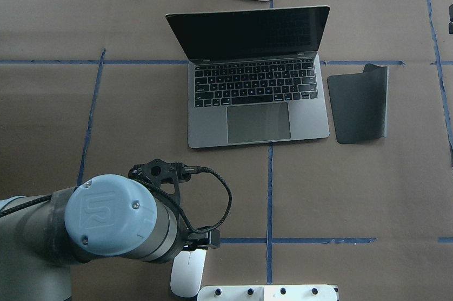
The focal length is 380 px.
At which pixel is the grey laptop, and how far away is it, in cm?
(268, 63), 88.9 cm
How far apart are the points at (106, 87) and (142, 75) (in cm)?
8.3
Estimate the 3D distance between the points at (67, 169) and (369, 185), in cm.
63.9
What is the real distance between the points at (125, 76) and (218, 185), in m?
0.344
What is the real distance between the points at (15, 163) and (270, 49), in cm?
60.5
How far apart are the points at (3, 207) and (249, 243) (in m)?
0.465
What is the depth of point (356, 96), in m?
0.863
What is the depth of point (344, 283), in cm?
73.1
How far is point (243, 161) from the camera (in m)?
0.816
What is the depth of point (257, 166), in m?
0.808
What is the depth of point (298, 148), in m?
0.825
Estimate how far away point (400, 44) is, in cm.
91.8
